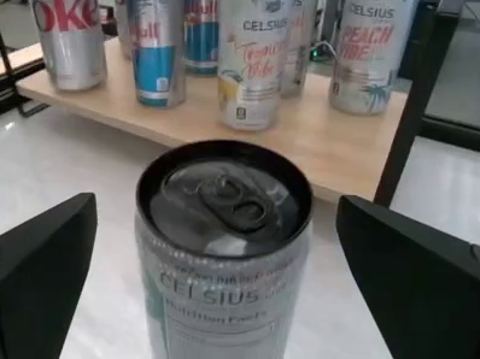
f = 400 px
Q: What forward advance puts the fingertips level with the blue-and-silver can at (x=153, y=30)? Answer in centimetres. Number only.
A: 26.8
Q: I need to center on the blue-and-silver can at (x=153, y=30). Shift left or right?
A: left
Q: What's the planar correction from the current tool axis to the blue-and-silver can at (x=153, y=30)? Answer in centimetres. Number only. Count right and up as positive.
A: (-3.8, 2.6)
